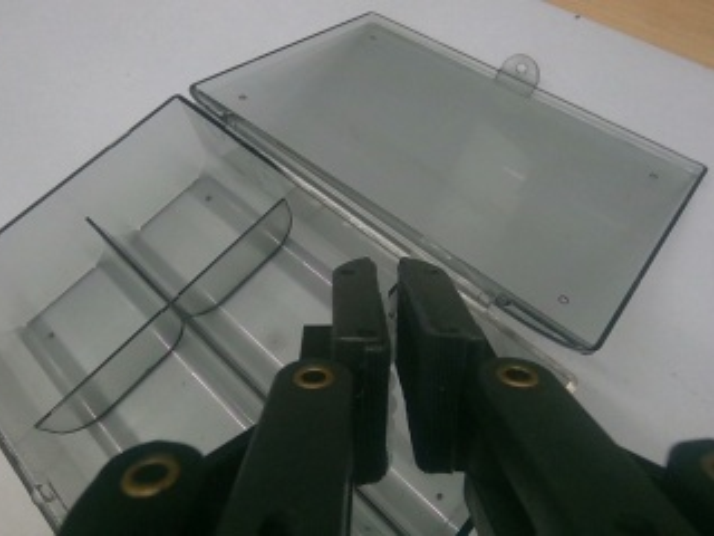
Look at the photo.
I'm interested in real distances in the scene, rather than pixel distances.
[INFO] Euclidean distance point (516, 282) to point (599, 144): 82 mm
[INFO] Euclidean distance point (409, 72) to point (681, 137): 129 mm
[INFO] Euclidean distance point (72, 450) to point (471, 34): 271 mm
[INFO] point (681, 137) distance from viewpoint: 223 mm
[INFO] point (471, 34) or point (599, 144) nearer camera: Point (599, 144)
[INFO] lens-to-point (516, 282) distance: 194 mm
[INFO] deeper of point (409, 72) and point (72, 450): Point (409, 72)
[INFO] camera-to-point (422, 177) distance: 222 mm
